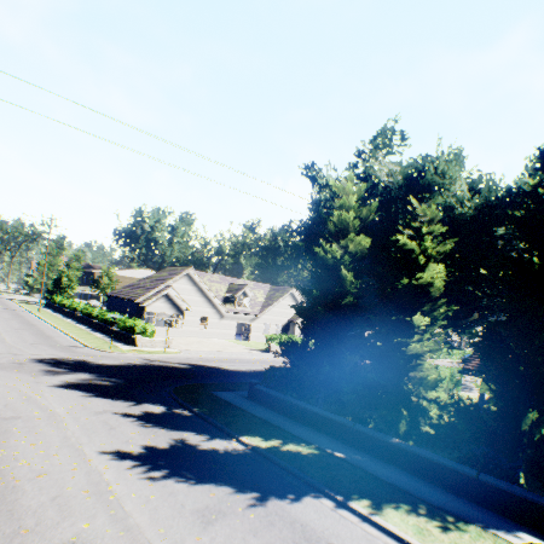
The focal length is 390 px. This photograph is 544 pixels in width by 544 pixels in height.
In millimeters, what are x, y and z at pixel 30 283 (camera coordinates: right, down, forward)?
(-49148, 3241, 86181)

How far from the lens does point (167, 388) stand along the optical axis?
61.4ft

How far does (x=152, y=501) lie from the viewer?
8.28 m

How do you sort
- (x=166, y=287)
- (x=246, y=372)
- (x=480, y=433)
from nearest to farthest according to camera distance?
(x=480, y=433) → (x=246, y=372) → (x=166, y=287)

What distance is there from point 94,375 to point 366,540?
649 inches

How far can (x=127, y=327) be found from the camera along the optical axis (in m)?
35.3

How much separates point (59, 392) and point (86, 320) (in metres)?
29.5

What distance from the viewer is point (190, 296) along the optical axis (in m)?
44.5

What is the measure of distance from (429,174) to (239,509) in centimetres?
1577

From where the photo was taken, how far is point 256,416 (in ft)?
50.2

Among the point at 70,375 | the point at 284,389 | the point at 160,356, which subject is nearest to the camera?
the point at 284,389

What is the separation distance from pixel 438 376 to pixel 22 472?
11.8 m

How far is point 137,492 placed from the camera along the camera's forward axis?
338 inches

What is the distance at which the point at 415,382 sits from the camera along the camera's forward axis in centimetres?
1266

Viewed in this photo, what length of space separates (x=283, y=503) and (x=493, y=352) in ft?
22.8

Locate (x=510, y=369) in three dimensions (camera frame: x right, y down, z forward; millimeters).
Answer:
(6400, 2622, 9485)

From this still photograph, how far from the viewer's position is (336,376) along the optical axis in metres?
15.8

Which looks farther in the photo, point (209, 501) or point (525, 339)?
point (525, 339)

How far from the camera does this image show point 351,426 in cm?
1311

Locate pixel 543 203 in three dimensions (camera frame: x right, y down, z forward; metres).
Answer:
(7.88, -1.94, 10.72)

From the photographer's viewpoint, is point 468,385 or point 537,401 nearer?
point 537,401

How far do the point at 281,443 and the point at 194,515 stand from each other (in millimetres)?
5069

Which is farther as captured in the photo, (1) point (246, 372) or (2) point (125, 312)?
(2) point (125, 312)
